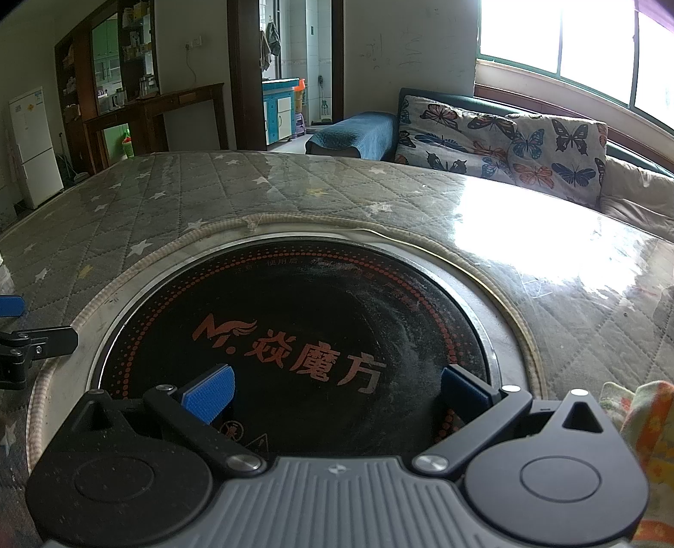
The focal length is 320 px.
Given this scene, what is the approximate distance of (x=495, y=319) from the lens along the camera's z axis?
18.9 centimetres

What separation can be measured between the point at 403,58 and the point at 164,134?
2050 mm

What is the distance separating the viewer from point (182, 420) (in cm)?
6.6

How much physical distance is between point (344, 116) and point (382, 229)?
183.8 centimetres

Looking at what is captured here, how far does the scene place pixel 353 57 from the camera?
1.620 m

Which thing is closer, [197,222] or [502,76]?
[197,222]

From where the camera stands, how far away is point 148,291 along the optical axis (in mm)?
210

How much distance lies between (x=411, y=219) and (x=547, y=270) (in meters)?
0.132

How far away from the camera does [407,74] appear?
1566mm

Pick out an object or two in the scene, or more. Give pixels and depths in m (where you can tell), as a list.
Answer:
- round black cooktop (294, 335): 0.180 m
- patterned garment (646, 429)

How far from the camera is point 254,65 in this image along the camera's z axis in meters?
2.022

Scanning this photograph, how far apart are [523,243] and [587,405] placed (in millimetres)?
231

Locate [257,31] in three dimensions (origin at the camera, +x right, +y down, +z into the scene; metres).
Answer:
(-0.608, -1.884, 1.884)

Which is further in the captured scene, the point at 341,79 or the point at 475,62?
the point at 341,79

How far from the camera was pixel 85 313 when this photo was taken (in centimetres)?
18.5

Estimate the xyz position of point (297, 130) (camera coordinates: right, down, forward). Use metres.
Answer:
(-0.461, -1.703, 3.493)

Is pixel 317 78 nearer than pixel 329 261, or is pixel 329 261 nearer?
pixel 329 261

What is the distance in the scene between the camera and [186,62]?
6.417ft
